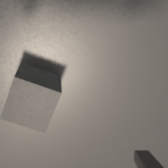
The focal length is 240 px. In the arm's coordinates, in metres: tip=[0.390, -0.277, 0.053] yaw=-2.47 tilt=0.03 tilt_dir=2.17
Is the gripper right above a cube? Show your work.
Cube: pixel (32, 98)
Where the gripper would land: (55, 61)
Error right in the picture ≈ -0.019 m
Error up in the picture ≈ -0.019 m
Picture right, in the arm's axes = (cos(yaw), sin(yaw)) = (cos(-2.47), sin(-2.47)) = (-0.783, -0.622)
Picture up, in the arm's axes = (-sin(yaw), cos(yaw)) = (0.622, -0.783)
Move = error right * picture right + error up * picture up = -0.019 * (-0.783, -0.622) + (-0.019) * (0.622, -0.783) = (0.003, 0.027) m
Target = tip + move = (0.390, -0.277) + (0.003, 0.027) = (0.393, -0.250) m
Distance to move = sqrt(0.003^2 + 0.027^2) = 0.027 m
Lined up (within 0.02 m)? 0.027 >= 0.02, so no
